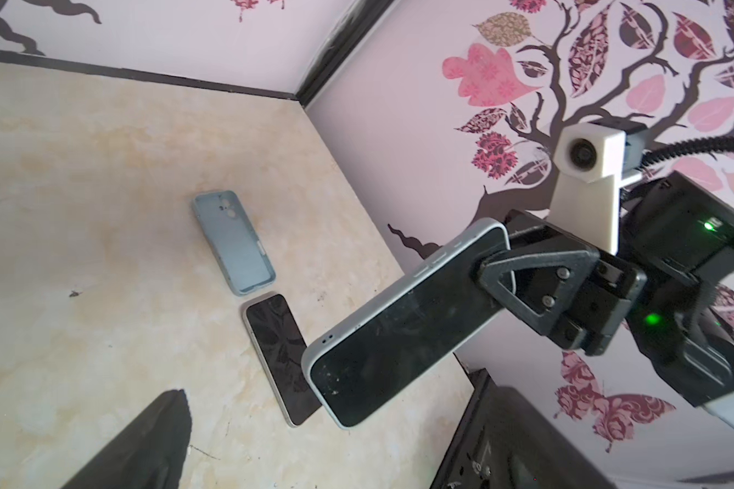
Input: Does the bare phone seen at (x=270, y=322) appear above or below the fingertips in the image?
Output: Above
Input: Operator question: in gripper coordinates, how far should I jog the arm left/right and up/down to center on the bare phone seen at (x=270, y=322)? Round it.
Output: 9 cm to the left / 27 cm down
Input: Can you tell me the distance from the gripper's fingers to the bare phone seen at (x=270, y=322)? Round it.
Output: About 41 cm
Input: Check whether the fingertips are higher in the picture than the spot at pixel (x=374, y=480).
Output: Yes
